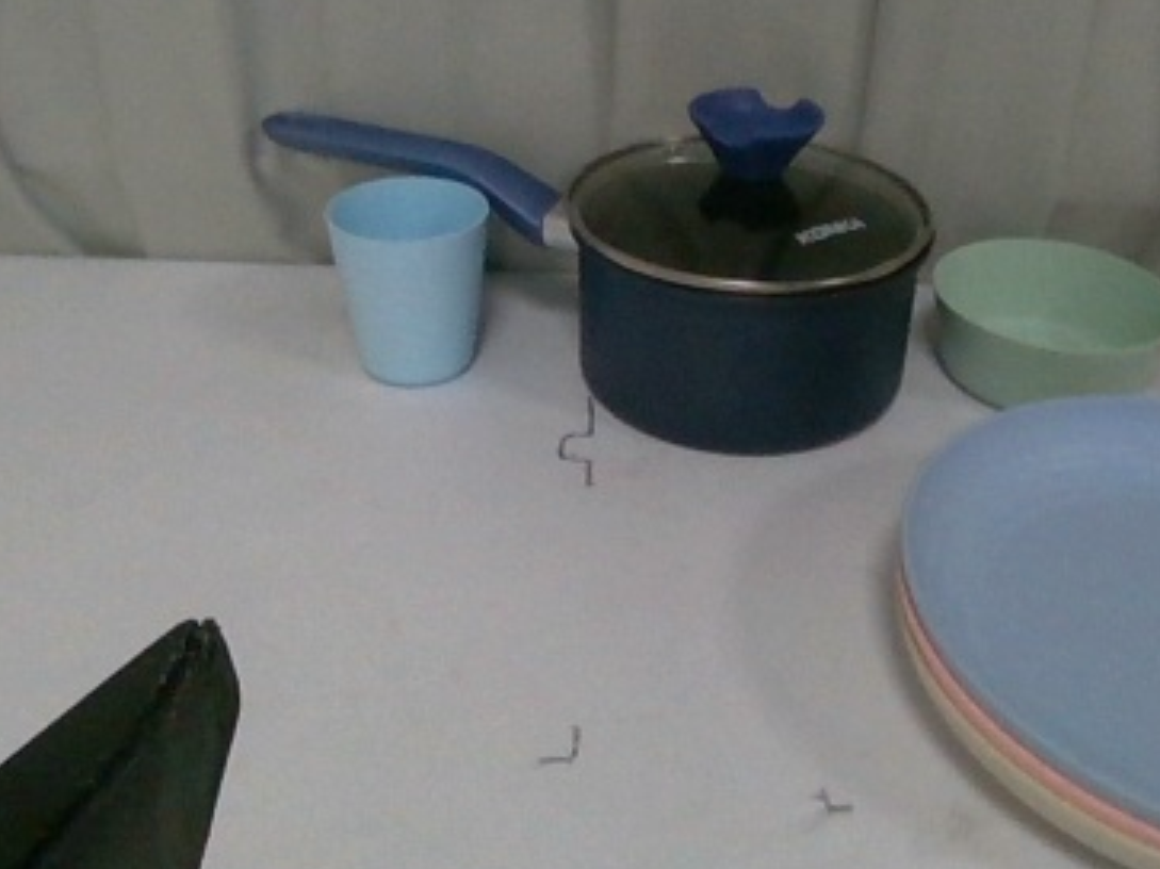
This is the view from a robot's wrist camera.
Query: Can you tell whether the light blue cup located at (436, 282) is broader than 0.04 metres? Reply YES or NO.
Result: YES
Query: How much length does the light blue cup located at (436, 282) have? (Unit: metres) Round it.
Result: approximately 0.11 metres
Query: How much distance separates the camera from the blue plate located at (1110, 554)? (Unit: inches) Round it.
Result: approximately 20 inches
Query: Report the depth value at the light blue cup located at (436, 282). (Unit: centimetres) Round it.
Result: approximately 59 centimetres
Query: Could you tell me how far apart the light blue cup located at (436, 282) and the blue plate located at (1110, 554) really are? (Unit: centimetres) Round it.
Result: approximately 31 centimetres
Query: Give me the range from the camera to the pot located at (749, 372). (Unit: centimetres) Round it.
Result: approximately 55 centimetres
